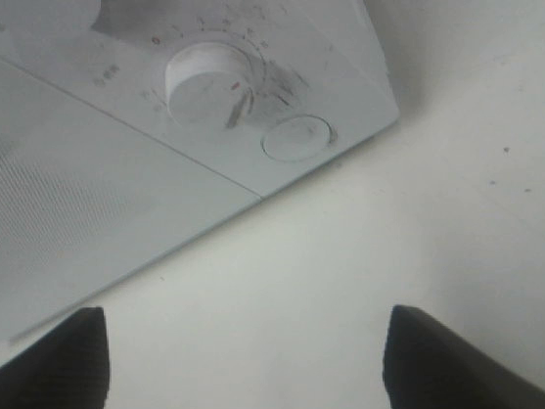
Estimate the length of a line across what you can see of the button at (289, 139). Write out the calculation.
Actual size ≈ 3.6 cm
Edges: (262, 145), (332, 132)
Apparent size = √((332 − 262)² + (145 − 132)²) = 71 px
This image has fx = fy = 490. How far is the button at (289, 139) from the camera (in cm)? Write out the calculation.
Distance from the camera = focal length × actual size ÷ apparent size = 490 × 3.6 ÷ 71 = 24.8 cm
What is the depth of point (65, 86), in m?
0.205
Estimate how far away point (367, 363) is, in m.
0.234
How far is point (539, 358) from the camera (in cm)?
18.9
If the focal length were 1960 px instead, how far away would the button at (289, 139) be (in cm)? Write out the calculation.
Distance from the camera = focal length × actual size ÷ apparent size = 1960 × 3.6 ÷ 71 = 99.4 cm
